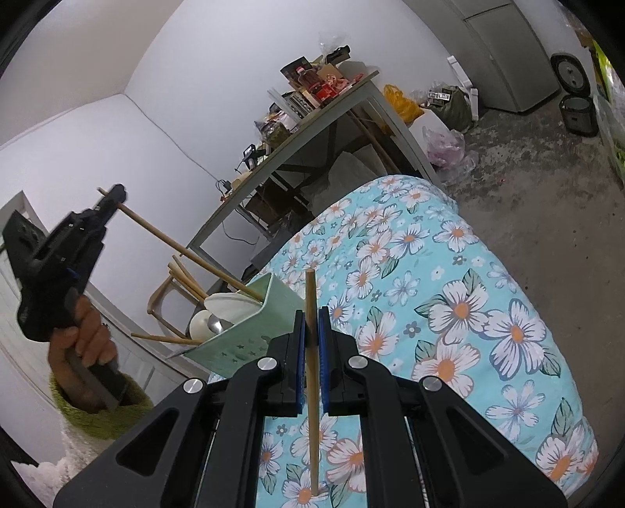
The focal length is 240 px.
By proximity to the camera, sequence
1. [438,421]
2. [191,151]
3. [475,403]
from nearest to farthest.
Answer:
1. [438,421]
2. [475,403]
3. [191,151]

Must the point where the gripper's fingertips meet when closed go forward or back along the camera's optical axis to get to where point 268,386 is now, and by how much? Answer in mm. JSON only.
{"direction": "back", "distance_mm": 59}

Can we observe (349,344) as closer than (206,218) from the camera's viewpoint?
Yes

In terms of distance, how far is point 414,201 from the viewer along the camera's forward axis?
1.273ft

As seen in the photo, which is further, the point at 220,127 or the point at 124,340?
the point at 220,127

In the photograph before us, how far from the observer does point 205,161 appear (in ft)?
7.209

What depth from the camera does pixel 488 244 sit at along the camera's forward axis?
73.9 centimetres

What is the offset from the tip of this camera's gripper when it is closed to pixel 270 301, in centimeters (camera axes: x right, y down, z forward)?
(-3.6, 0.2, 8.2)

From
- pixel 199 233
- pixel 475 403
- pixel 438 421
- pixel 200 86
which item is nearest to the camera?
pixel 438 421

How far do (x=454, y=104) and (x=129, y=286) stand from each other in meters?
2.526

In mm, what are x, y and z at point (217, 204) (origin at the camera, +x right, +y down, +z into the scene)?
(-906, -529, 2209)

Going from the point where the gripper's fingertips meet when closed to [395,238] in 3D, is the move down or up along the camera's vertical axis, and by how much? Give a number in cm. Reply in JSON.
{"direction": "up", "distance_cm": 6.7}

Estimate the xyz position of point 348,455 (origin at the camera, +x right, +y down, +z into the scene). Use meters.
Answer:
(0.038, 0.190, 0.172)

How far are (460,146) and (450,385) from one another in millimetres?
1393

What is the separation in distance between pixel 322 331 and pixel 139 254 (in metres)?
1.765

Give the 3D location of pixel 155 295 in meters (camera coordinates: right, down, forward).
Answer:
(-1.001, 0.240, 1.324)

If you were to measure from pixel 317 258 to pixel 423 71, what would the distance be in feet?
6.537

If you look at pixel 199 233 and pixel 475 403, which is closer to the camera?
pixel 475 403

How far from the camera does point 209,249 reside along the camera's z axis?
189.6 centimetres

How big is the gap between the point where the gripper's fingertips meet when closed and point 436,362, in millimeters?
142

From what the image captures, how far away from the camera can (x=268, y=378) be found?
0.237 ft

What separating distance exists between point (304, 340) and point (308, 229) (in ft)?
1.682

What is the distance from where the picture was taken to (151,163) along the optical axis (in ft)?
5.805

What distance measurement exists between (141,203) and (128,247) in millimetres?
441

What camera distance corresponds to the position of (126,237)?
4.422 feet

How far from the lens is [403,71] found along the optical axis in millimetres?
1410

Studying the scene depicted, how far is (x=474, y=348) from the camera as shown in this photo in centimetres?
16.4
